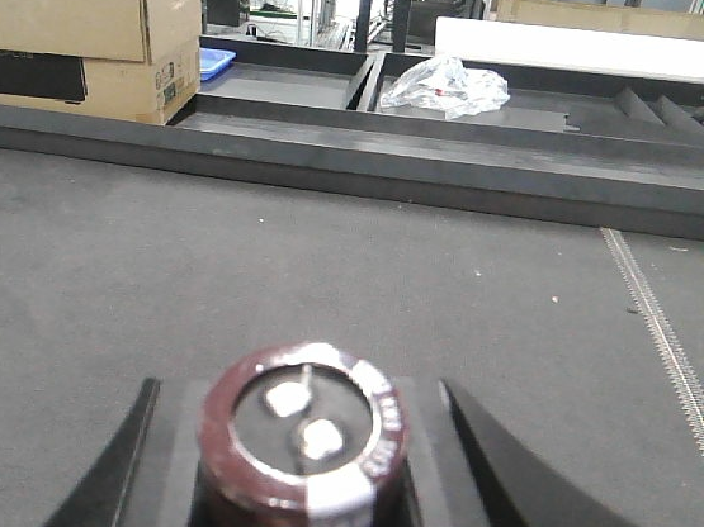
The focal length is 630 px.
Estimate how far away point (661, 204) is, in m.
0.89
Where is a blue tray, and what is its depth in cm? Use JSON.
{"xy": [216, 62], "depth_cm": 182.0}
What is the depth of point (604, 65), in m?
1.88
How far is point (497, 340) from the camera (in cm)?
70.1
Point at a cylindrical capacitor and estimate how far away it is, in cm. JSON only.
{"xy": [305, 459], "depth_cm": 8.4}
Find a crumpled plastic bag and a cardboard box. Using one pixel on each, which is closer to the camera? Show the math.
Crumpled plastic bag: pixel (444, 85), depth: about 151.6 cm
Cardboard box: pixel (32, 28), depth: about 94.9 cm
Comparison: 94.9 < 151.6
Closer to the camera: cardboard box
